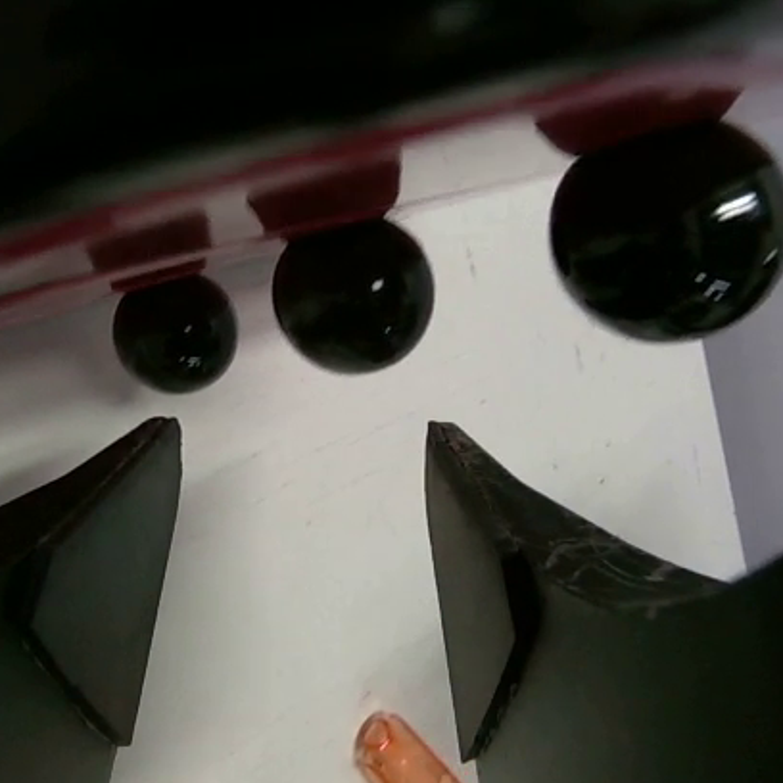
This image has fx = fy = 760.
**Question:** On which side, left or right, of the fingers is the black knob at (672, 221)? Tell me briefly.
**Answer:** The black knob at (672, 221) lies to the gripper's right.

